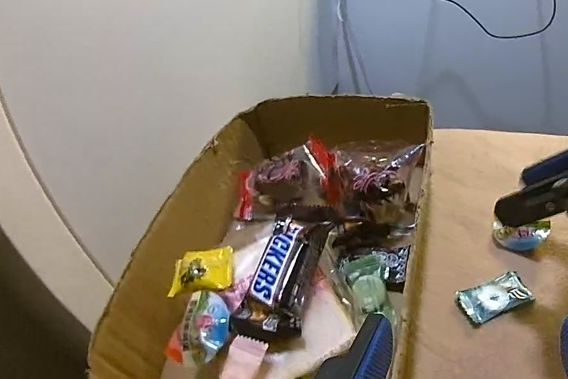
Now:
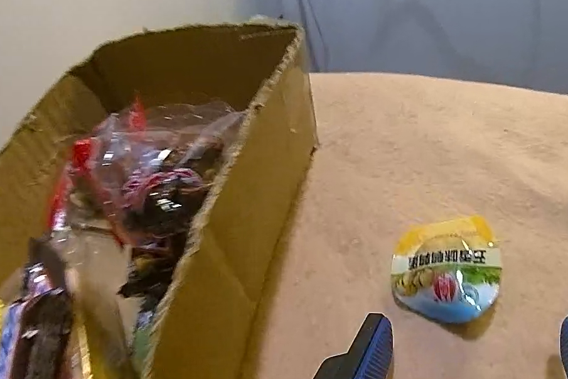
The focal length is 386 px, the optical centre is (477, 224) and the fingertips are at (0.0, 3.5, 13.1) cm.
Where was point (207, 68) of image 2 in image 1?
[357, 123]
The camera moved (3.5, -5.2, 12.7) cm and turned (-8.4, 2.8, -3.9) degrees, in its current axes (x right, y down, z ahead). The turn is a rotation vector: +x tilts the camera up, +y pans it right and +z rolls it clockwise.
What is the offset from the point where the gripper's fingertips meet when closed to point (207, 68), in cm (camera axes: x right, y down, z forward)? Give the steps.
In image 1: (357, 123)
Lens distortion: too large to triangulate
Estimated depth ≈ 15.4 cm
Right of the camera ≈ -14.2 cm
Down from the camera ≈ -8.1 cm
Offset = (right, down, depth) - fingertips = (-14.2, -8.1, 15.4) - (0.0, 3.5, 13.1) = (-14.2, -11.6, 2.3) cm
Is that point where the fingertips would close? no
